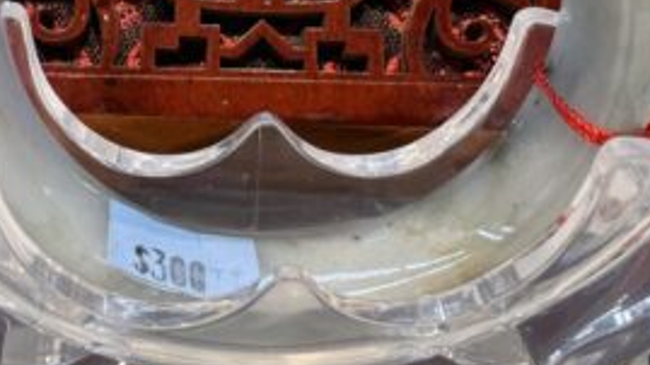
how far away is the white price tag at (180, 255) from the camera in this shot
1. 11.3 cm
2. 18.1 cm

2. 18.1 cm

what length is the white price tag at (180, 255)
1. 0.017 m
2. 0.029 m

1. 0.017 m

